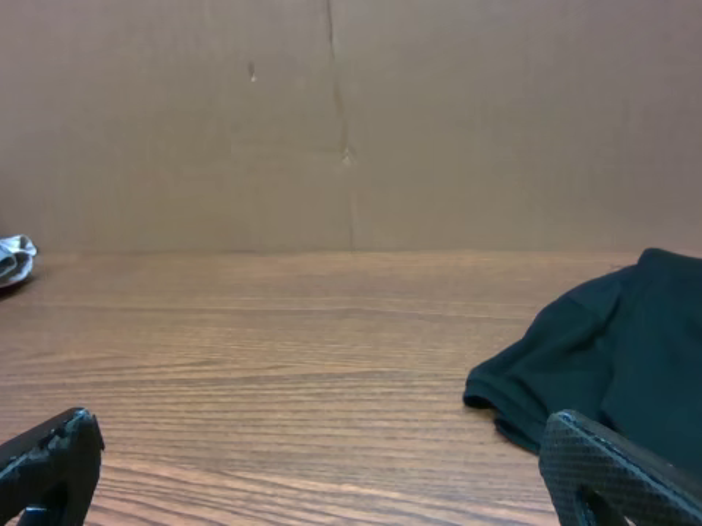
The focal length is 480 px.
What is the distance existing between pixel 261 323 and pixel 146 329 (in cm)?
12.7

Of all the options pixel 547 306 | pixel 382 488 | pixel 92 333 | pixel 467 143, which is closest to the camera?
pixel 382 488

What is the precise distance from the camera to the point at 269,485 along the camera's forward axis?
31.1 cm

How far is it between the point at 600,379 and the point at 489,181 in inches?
11.21

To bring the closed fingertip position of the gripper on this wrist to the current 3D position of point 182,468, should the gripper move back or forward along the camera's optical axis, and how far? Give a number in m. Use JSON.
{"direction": "forward", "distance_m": 0.234}

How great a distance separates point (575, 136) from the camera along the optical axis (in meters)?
0.543

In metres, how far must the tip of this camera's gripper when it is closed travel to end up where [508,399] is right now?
0.295

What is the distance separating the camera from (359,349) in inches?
17.43

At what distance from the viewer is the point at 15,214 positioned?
71.0cm

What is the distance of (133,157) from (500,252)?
50.4cm

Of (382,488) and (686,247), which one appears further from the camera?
(686,247)

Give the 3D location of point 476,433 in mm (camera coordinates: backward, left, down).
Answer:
(-342, -88, 121)

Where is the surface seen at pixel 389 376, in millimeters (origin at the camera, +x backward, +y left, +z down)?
(-407, -32, 96)

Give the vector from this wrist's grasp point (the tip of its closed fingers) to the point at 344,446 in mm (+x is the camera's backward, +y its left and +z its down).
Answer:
(-244, -1, 96)

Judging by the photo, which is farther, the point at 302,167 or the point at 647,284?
the point at 302,167

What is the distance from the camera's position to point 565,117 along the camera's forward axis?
1.755ft

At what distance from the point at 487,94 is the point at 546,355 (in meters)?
0.299

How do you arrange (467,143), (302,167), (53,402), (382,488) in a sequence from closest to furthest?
(382,488) → (53,402) → (467,143) → (302,167)

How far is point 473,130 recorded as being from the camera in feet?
1.823

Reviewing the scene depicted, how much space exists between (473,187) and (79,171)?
543 mm

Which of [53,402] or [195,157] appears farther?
[195,157]

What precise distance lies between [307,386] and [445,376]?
0.115m

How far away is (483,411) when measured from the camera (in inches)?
14.28

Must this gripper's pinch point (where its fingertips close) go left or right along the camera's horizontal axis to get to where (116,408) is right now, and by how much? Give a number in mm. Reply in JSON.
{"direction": "left", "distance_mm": 192}

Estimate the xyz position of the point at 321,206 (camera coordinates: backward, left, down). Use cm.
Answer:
(-62.8, 4.0, -7.5)

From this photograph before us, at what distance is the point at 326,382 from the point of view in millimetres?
404

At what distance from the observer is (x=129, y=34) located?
0.554 m
